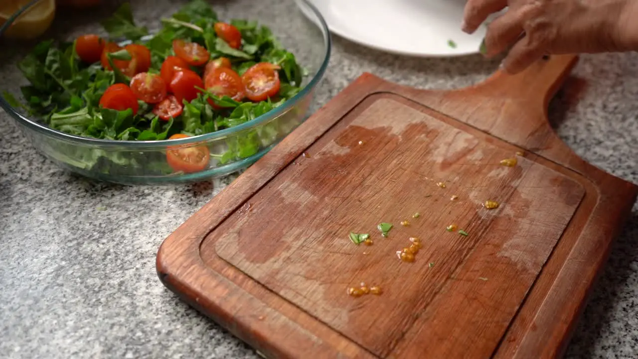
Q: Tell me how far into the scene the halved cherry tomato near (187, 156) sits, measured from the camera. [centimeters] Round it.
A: 56 cm
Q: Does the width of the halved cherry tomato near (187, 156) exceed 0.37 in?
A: yes
